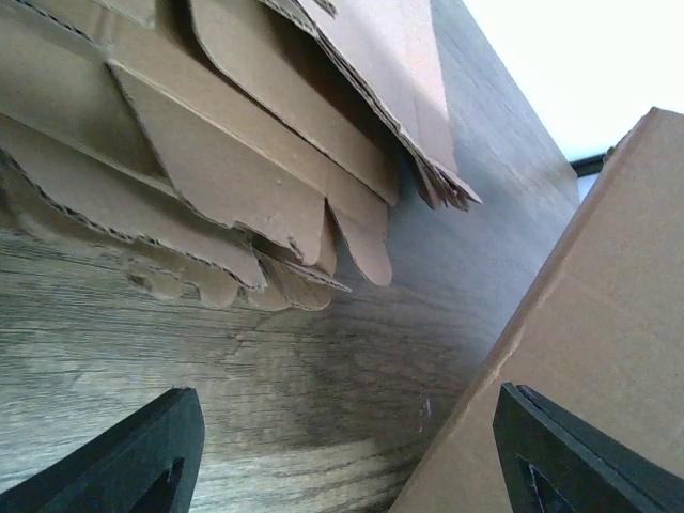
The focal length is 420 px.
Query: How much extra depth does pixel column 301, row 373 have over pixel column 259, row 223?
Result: It's 67 millimeters deeper.
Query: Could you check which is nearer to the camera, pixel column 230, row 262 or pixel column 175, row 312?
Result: Pixel column 230, row 262 is the nearer one.
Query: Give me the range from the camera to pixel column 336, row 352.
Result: It's roughly 223 millimeters from the lens.
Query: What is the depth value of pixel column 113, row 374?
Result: Pixel column 113, row 374 sits about 138 millimeters away.
